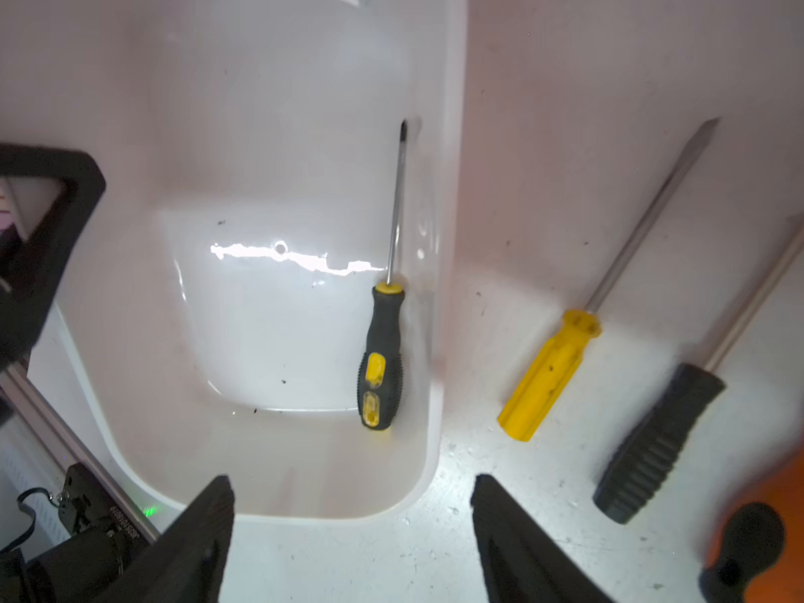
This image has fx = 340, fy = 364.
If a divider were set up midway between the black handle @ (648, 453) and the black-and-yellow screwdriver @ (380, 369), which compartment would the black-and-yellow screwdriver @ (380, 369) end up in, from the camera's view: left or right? left
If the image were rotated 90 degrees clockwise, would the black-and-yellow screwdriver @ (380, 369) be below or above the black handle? above
